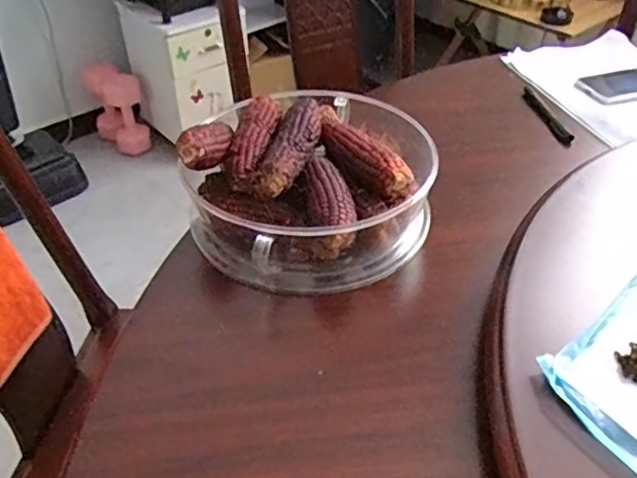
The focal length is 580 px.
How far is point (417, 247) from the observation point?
0.568 metres

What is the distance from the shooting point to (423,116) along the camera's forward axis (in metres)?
0.715

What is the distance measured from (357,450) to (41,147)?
57.67 inches

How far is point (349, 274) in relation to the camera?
539 millimetres

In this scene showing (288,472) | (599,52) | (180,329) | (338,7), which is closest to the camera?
(288,472)

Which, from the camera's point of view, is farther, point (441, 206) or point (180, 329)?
point (441, 206)

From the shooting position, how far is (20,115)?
1724mm

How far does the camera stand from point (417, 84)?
794 mm

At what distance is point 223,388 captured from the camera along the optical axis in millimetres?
456

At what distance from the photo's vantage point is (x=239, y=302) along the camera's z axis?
52.3 centimetres

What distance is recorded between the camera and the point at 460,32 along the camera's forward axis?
203.2cm

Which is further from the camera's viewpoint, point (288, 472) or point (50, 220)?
point (50, 220)

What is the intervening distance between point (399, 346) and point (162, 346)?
0.195m

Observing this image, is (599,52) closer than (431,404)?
No

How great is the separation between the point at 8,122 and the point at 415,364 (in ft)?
5.280

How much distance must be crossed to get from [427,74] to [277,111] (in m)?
0.307

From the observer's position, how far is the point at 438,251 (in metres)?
0.567

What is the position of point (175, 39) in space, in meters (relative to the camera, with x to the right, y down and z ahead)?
(-0.383, -0.538, 1.588)

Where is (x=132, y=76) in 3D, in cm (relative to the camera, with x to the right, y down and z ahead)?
(-54.1, -47.5, 172.5)

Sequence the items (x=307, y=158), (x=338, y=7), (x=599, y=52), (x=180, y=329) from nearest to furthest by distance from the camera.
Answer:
(x=180, y=329)
(x=307, y=158)
(x=599, y=52)
(x=338, y=7)

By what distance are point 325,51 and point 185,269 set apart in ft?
2.042

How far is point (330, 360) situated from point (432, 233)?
0.181m

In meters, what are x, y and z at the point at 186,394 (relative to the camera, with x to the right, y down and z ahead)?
(-0.101, 0.119, 0.451)
